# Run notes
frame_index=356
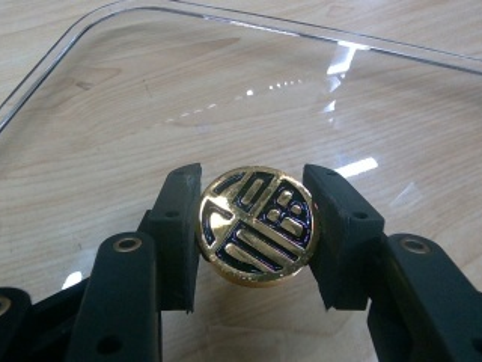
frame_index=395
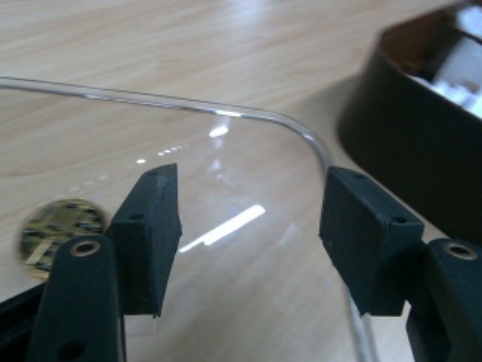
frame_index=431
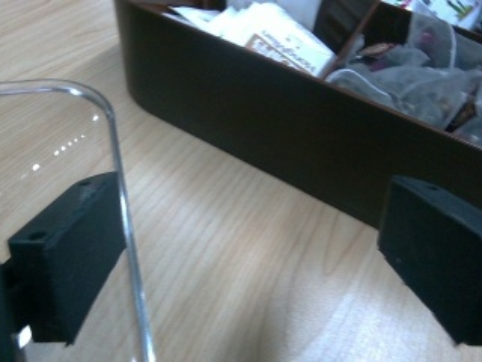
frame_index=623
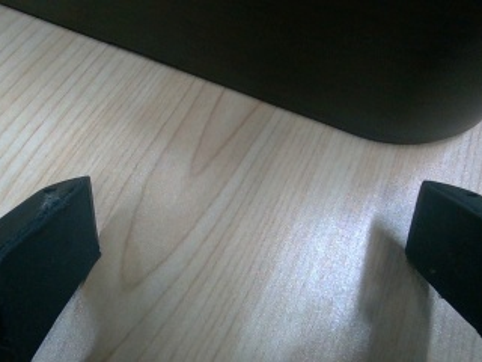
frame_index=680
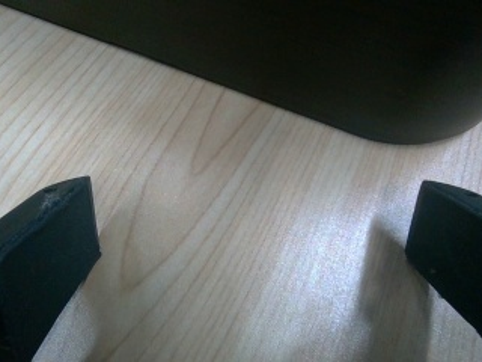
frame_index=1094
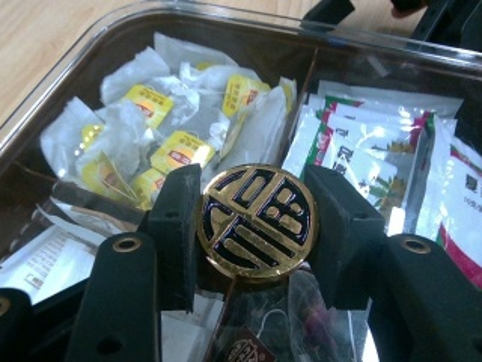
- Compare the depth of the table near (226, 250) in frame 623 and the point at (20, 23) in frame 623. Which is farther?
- The point at (20, 23) in frame 623
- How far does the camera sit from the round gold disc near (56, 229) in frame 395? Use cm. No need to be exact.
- Around 12 centimeters
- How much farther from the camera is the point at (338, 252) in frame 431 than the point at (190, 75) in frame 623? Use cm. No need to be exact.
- 3 centimeters
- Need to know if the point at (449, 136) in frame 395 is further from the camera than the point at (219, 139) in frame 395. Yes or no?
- No
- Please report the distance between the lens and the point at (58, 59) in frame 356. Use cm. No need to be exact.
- Around 18 centimeters
